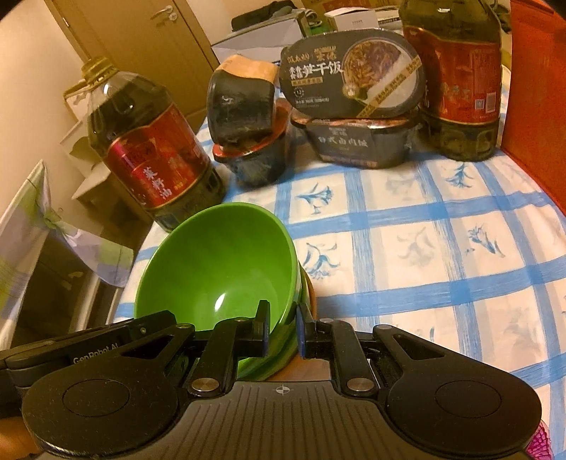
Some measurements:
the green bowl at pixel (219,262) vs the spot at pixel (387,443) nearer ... The spot at pixel (387,443).
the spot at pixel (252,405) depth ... 5.0 cm.
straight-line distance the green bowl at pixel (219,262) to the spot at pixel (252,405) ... 17.9 cm.
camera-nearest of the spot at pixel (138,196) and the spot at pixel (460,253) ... The spot at pixel (460,253).
